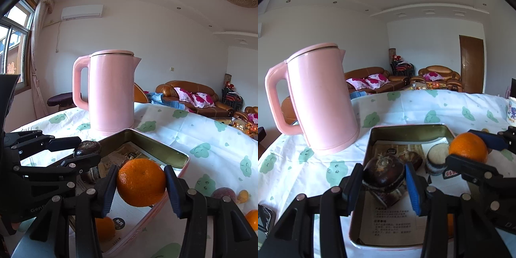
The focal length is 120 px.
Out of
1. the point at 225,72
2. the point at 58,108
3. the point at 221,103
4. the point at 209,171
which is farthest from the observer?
the point at 225,72

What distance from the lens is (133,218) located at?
0.13 meters

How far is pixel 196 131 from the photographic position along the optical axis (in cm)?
30.4

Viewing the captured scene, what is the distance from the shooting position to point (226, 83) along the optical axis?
9.436ft

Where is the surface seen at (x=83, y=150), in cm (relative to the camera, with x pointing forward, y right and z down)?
(15.4, -6.2, 2.9)

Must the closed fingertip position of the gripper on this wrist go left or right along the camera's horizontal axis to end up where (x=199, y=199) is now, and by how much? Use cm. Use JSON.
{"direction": "right", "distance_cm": 3.1}

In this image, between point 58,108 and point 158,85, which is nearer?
point 58,108

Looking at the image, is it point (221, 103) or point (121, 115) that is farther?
point (221, 103)

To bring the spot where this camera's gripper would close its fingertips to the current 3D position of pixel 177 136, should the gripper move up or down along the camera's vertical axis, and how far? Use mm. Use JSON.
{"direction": "up", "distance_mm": 24}

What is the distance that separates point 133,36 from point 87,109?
243.9cm

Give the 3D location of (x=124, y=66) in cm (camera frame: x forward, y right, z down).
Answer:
(27.1, -1.3, -15.3)

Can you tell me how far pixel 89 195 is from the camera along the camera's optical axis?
7.0 centimetres

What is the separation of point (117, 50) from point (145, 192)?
29.0 cm

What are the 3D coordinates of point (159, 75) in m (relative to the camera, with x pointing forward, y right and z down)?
(2.495, 0.653, -1.202)

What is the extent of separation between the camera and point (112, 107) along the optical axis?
30.9 cm

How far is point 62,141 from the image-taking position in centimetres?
15.1

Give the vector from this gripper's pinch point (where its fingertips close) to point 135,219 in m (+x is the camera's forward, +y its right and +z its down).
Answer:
(0.004, -0.008, 0.075)

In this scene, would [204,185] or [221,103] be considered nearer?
[204,185]

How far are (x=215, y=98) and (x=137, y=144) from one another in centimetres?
356.3

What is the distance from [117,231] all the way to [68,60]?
8.090ft

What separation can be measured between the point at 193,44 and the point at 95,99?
11.278 feet

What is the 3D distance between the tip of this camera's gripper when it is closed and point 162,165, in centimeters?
11.7

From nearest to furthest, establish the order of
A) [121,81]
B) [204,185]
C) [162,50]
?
1. [204,185]
2. [121,81]
3. [162,50]

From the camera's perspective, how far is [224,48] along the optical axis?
250.9 cm

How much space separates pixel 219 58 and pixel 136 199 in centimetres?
457.5

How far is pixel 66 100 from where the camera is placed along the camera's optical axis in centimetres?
166.6

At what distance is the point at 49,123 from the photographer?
0.36 metres
